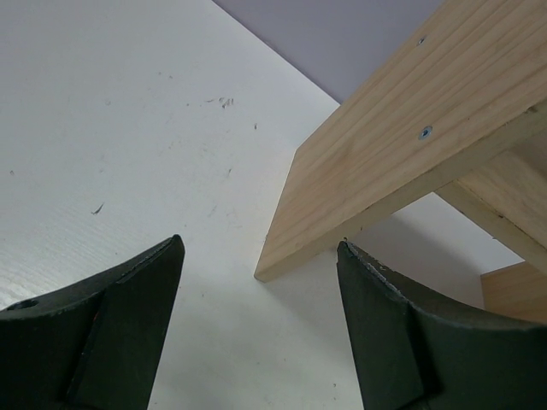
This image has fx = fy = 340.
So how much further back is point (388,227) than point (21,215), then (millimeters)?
226 millimetres
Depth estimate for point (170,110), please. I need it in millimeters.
375 millimetres
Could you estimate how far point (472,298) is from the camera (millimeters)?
512 millimetres
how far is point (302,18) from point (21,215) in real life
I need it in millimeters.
442 millimetres
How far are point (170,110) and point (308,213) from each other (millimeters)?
201 millimetres
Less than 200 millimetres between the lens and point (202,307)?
no
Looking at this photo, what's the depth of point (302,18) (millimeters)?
492 millimetres
